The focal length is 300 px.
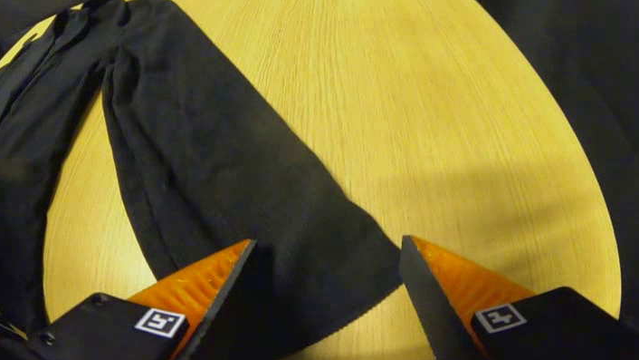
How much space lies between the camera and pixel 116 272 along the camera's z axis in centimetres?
15.8

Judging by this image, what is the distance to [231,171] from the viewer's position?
0.636 feet

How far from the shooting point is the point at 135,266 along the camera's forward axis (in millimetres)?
161

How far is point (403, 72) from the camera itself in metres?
0.238

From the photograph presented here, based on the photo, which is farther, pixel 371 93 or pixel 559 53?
pixel 559 53

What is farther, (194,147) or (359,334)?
(194,147)

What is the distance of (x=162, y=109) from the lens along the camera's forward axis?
0.223m

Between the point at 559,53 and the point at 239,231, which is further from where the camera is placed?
the point at 559,53

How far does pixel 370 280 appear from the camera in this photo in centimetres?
15.6

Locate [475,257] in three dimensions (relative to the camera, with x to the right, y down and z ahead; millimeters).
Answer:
(94, 55, 158)

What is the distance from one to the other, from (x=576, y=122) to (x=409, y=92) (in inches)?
21.20

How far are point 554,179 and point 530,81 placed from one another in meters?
0.132

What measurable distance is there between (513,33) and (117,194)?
0.823 metres

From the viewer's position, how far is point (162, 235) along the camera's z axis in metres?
0.169

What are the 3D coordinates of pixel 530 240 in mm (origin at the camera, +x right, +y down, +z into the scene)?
(140, 50, 159)

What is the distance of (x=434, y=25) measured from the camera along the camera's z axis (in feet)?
0.923

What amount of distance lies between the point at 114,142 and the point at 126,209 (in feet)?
0.238
